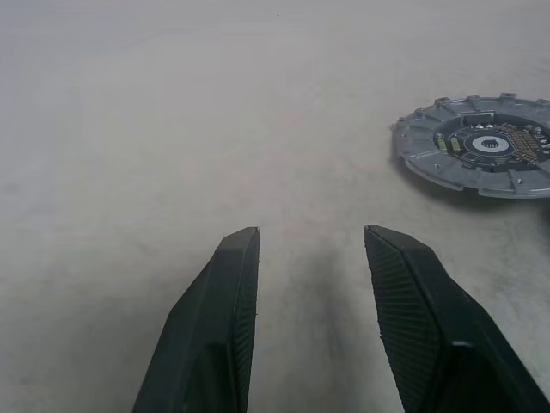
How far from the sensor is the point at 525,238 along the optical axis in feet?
0.406

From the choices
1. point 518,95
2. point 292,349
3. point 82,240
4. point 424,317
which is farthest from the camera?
point 518,95

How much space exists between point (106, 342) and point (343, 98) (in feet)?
0.567

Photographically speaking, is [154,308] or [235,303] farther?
[154,308]

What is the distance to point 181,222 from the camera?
0.138m

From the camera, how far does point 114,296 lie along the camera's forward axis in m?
0.115

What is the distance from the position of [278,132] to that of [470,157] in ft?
0.295

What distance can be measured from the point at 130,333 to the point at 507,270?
12.8 centimetres

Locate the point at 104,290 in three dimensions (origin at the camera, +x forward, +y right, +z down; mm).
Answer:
(117, -60, 30)

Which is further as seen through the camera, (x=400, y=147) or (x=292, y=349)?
(x=400, y=147)

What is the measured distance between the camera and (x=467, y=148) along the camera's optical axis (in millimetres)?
146

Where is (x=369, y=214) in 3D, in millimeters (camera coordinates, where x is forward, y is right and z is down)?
(133, 38, 4)

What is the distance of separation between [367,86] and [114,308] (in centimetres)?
18.7

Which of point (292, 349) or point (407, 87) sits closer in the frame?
point (292, 349)

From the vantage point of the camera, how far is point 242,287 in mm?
76

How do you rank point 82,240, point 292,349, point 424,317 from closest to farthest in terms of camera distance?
point 424,317 < point 292,349 < point 82,240

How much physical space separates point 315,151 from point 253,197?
1.63 inches

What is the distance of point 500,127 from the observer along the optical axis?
0.155 metres

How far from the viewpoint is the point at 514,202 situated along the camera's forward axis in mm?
137

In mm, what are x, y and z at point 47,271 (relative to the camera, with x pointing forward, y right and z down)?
(124, -85, 25)

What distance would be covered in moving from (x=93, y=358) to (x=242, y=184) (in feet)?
0.279

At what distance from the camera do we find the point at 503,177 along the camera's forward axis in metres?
0.122

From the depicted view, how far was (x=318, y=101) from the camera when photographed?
0.199m
